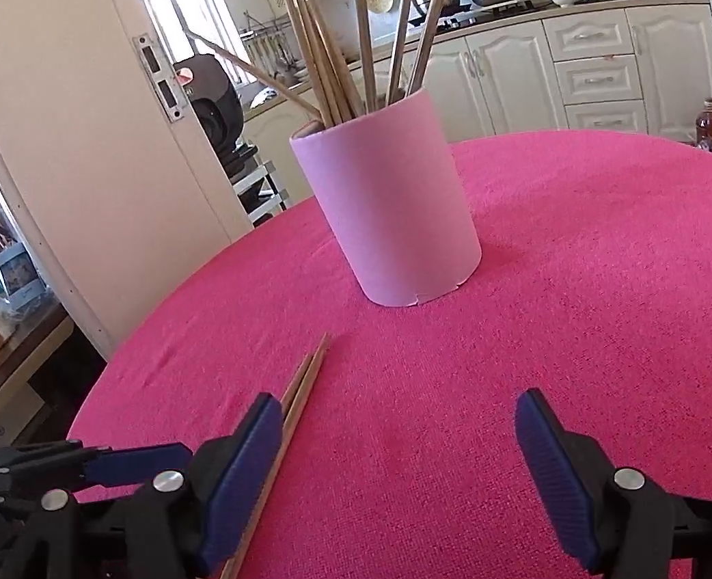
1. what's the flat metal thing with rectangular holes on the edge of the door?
It's the metal plate of the door's lock or latch.
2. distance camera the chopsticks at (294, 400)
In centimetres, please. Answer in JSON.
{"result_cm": 20.6}
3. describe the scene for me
A gripper is over a round table in a home, with a holder of thin wooden sticks standing on the tabletop and a pair of loose sticks lying nearer the camera. Behind it are pale kitchen cabinets and a counter, and a door stands open on the left.
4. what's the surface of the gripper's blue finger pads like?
The blue pads have fine ridges across them.
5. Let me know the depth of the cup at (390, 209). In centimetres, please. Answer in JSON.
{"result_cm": 20.9}
